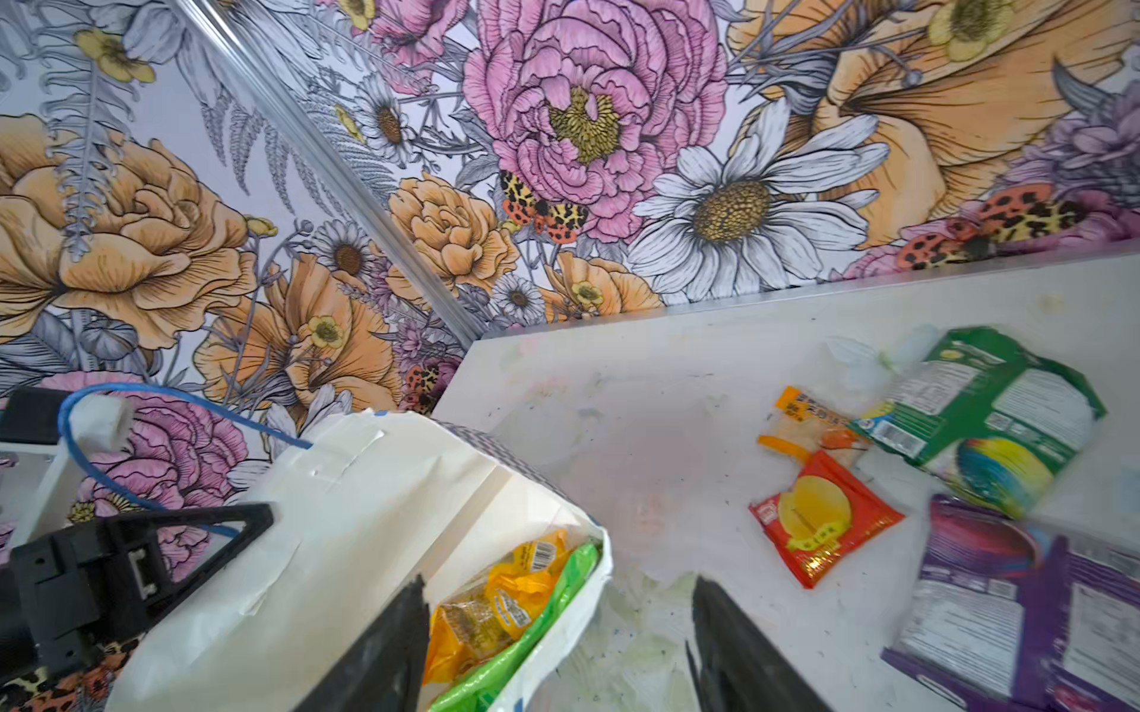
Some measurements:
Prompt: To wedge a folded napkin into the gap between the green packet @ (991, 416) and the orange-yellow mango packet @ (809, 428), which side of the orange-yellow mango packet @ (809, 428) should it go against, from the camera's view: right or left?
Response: right

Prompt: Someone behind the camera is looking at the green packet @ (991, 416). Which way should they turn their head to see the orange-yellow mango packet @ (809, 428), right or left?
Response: left

